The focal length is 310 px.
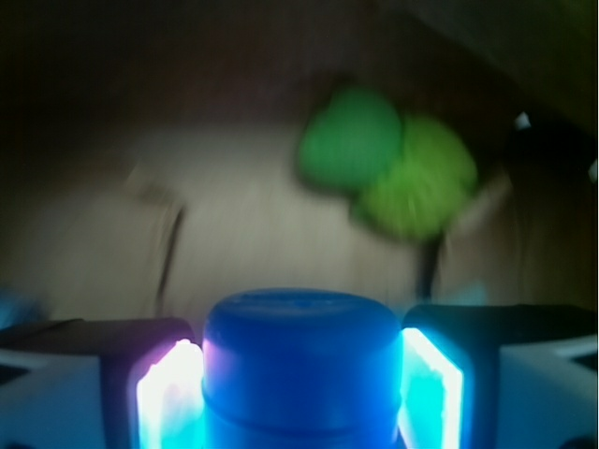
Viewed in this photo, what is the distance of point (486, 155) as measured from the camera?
115 millimetres

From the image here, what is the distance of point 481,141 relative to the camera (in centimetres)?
11.4

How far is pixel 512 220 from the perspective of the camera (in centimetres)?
11.8

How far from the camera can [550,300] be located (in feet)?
0.375

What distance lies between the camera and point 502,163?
0.382ft
